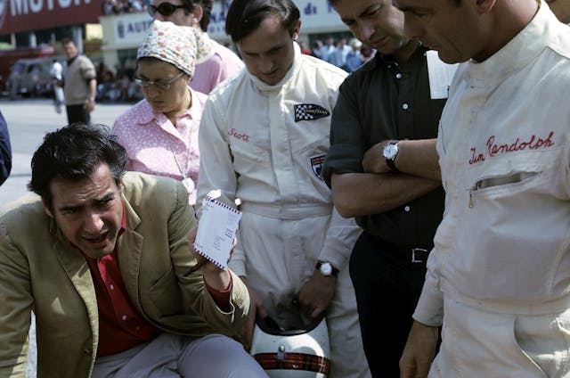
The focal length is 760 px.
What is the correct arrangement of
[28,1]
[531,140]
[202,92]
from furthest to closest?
[28,1] → [202,92] → [531,140]

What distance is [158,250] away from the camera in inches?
115

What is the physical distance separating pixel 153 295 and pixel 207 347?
11.6 inches

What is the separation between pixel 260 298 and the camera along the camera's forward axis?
3.17 m

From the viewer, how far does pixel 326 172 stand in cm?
273

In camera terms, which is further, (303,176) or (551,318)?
(303,176)

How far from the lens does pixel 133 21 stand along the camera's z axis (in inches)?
1271

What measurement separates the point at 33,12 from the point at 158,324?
45941 millimetres

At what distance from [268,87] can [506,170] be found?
5.44 feet

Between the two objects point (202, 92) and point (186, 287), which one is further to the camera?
point (202, 92)

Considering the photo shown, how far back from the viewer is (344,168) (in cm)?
265

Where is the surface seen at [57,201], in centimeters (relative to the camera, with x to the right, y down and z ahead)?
(-79, 4, 263)

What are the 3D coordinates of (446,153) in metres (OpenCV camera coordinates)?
(0.40, -0.09, 1.88)

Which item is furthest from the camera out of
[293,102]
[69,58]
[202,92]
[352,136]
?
[69,58]

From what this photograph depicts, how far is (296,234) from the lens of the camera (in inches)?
122

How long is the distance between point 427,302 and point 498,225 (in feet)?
1.53

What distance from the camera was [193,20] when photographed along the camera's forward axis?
4.59 m

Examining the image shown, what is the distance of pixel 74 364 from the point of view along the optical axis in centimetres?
276

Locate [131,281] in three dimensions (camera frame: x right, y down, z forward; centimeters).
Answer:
(-58, 35, 287)

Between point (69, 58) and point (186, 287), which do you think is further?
point (69, 58)

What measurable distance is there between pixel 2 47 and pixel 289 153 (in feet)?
151

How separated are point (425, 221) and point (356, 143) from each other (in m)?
0.36

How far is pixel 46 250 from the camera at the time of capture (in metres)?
2.72
